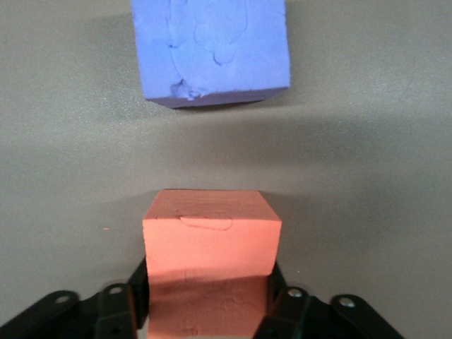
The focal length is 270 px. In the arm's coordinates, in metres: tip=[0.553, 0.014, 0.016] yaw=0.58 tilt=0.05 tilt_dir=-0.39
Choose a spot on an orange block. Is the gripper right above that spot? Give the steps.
Orange block: at (210, 233)
Where the gripper would land: (211, 276)
Gap right in the image ≈ 0.002 m
Gap up in the image ≈ 0.039 m
Image right, in the arm's axes = (cos(yaw), sin(yaw)) = (cos(0.58), sin(0.58)) = (0.836, 0.548)
Image up, in the arm's axes = (-sin(yaw), cos(yaw)) = (-0.548, 0.836)
Move = gap right · image right + gap up · image up = 0.002 · (0.836, 0.548) + 0.039 · (-0.548, 0.836) = (-0.020, 0.034) m
New position = tip + move = (0.553, 0.014) + (-0.020, 0.034) = (0.533, 0.048) m
Length of the move = √((-0.020)² + 0.034²) = 0.039 m
Lined up (within 0.02 m)? 0.039 ≥ 0.02, so no
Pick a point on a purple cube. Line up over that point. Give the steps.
Purple cube: at (212, 49)
Where the gripper would land: (211, 276)
Gap right in the image ≈ 0.005 m
Gap up in the image ≈ 0.119 m
Image right, in the arm's axes = (cos(yaw), sin(yaw)) = (cos(0.58), sin(0.58)) = (0.836, 0.548)
Image up, in the arm's axes = (-sin(yaw), cos(yaw)) = (-0.548, 0.836)
Move = gap right · image right + gap up · image up = 0.005 · (0.836, 0.548) + 0.119 · (-0.548, 0.836) = (-0.061, 0.102) m
New position = tip + move = (0.553, 0.014) + (-0.061, 0.102) = (0.492, 0.116) m
Length of the move = √((-0.061)² + 0.102²) = 0.119 m
Lined up before moving (within 0.02 m)? 0.119 ≥ 0.02, so no
